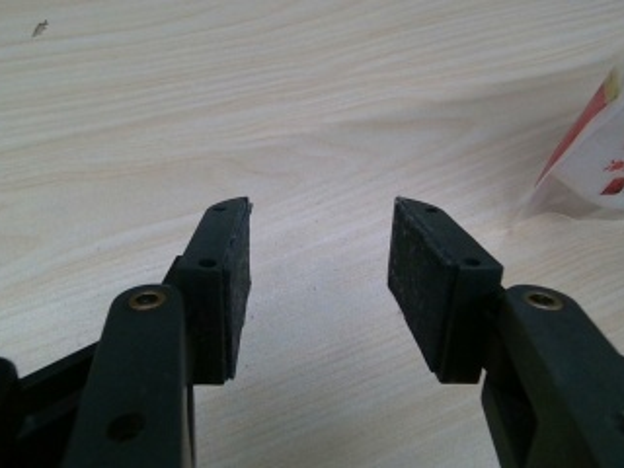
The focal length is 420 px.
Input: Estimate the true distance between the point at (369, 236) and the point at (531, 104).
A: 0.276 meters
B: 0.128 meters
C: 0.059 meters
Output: B: 0.128 meters
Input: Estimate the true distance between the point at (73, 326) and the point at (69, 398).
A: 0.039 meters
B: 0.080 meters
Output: B: 0.080 meters
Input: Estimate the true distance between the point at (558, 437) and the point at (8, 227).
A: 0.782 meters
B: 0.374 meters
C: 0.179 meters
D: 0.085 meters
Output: C: 0.179 meters
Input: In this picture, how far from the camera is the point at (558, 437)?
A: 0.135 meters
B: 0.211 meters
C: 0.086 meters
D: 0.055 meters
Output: D: 0.055 meters
